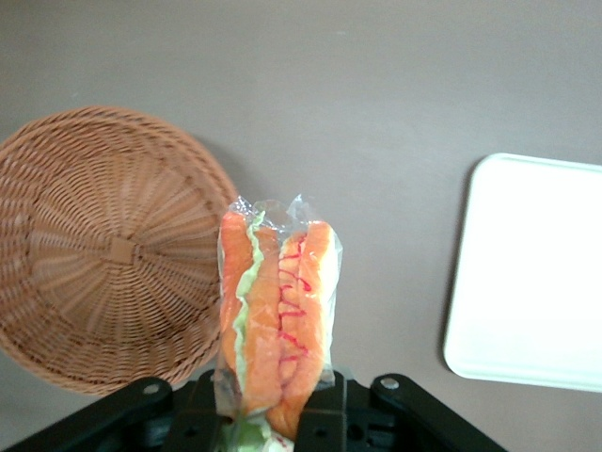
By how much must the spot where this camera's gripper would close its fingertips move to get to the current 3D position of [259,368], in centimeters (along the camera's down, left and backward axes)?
(-1.3, 0.1, 6.0)

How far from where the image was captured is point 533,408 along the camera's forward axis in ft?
1.480

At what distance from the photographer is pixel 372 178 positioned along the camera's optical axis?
41.6 cm

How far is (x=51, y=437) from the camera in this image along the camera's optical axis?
9.0 centimetres

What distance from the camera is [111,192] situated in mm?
394

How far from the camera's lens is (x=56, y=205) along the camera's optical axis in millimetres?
395

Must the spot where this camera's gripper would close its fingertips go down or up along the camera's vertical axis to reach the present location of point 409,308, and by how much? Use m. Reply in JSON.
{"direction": "down", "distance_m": 0.040}

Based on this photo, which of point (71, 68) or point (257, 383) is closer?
point (257, 383)

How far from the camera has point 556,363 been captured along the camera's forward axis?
1.456 ft

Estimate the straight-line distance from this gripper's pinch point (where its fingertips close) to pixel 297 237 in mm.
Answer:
56

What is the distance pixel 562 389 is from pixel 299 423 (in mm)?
505

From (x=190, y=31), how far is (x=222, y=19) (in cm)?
3.7

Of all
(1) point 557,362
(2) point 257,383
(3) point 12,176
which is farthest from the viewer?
(1) point 557,362

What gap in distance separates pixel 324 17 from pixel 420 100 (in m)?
0.140

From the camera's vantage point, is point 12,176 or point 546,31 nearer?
point 12,176

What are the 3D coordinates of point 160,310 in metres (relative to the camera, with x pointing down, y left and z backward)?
(0.089, 0.161, -0.410)

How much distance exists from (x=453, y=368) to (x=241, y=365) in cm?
40.6

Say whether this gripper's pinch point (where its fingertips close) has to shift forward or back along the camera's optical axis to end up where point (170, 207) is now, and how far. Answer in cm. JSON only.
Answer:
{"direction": "forward", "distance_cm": 23.3}

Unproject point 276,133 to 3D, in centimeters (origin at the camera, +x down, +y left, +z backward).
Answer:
(-10.9, 3.1, -40.8)

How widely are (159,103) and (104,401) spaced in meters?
0.367

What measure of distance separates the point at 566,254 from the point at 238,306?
455 mm

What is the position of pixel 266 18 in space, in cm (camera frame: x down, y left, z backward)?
(-23.1, 4.0, -39.5)

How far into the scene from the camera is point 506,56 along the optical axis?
1.334 feet

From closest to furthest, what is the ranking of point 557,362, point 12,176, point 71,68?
point 12,176 < point 71,68 < point 557,362

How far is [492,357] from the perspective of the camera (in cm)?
43.9

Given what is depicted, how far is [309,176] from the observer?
414mm
